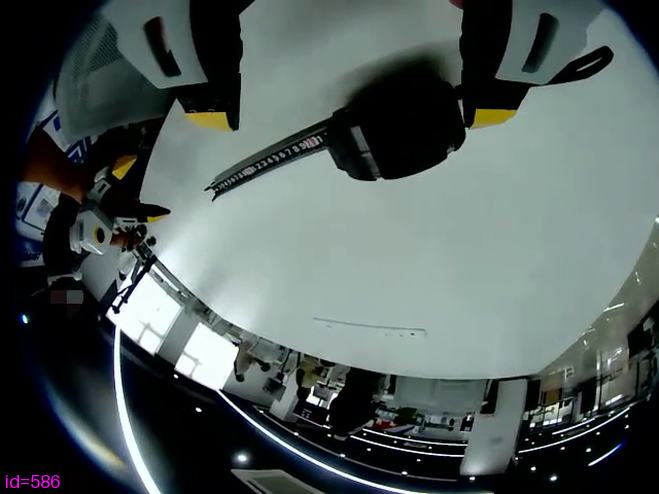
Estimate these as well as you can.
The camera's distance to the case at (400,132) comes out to 85 mm.
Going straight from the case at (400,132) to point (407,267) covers 223 mm.
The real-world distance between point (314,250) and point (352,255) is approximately 60 mm.
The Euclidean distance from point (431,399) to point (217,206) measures 1106 mm.
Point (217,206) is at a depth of 344 mm.
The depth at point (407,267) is 280 mm.
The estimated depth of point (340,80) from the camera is 149 mm.
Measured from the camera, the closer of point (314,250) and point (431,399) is point (314,250).
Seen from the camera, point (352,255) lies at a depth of 303 mm.
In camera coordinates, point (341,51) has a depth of 128 mm.
